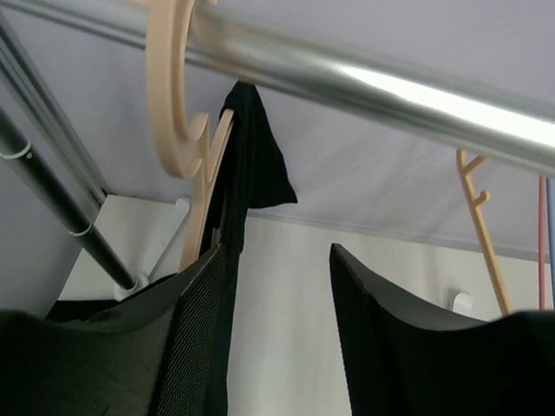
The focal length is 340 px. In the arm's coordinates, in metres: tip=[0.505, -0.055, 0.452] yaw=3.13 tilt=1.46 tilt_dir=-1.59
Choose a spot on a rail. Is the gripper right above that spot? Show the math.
Rail: at (390, 87)
Going straight down, the gripper lands at: (256, 377)
Gap right in the image ≈ 0.028 m
Gap up in the image ≈ 0.016 m
Image right, in the arm's axes = (cos(yaw), sin(yaw)) = (cos(3.13), sin(3.13)) = (-1.000, 0.012)
Image up, in the arm's axes = (-sin(yaw), cos(yaw)) = (-0.012, -1.000)
Move = gap right × image right + gap up × image up = 0.028 × (-1.000, 0.012) + 0.016 × (-0.012, -1.000) = (-0.028, -0.016) m
Target = tip + move = (0.505, -0.055) + (-0.028, -0.016) = (0.477, -0.071) m
Distance to move = √((-0.028)² + (-0.016)²) = 0.032 m
Lined up (within 0.02 m)? 0.032 ≥ 0.02, so no
